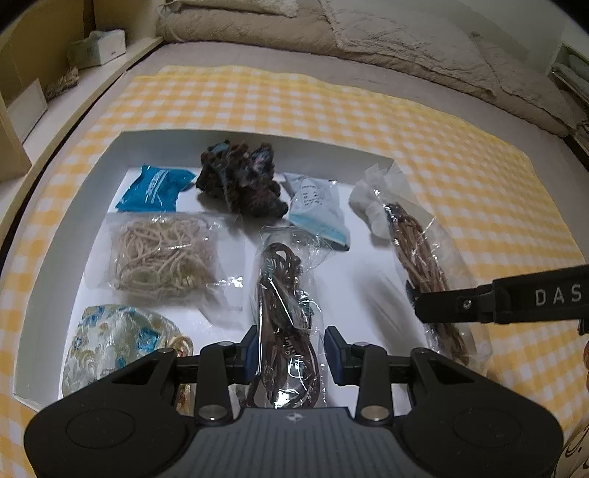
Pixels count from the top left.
**The white box at pixel (122,147) and the spot at pixel (497,233): how much farther off is the second one?**
Estimated 0.097 m.

**depth check: the spot at pixel (461,135) vs the spot at pixel (348,274), which is farther**
The spot at pixel (461,135) is the more distant one.

**How much more distant from the viewpoint is the spot at pixel (187,184) than the spot at pixel (101,314)?**
It's 0.116 m deeper.

**Am I right that the spot at pixel (126,205) is closer to the camera than the spot at pixel (72,228), or not? True or false?**
false

**need distance the white box at pixel (122,147) to the spot at pixel (101,314)**
~0.192 m

